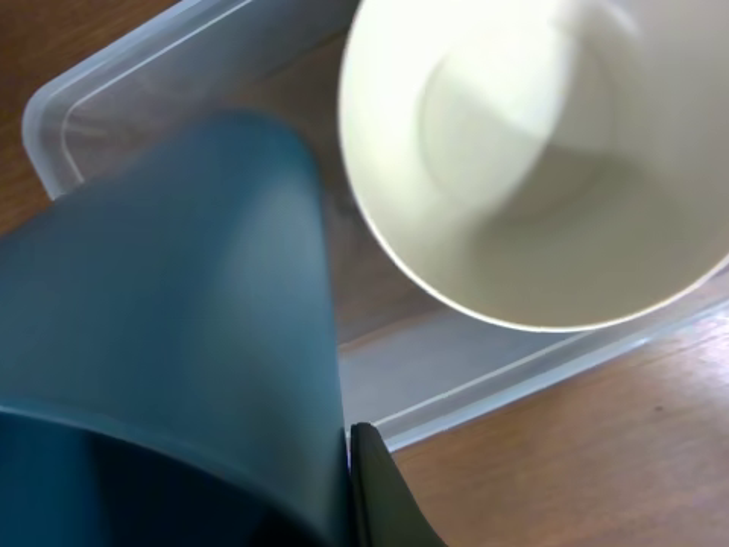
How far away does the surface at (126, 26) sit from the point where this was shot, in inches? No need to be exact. About 10 inches from the camera.
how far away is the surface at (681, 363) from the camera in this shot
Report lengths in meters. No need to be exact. 0.30 meters from the camera.
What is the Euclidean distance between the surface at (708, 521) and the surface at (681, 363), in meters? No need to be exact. Just about 0.12 meters.
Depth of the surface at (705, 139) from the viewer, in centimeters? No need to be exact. Around 21 centimeters.
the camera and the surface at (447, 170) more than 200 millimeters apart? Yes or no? yes
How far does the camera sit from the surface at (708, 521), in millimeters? About 328 millimeters.
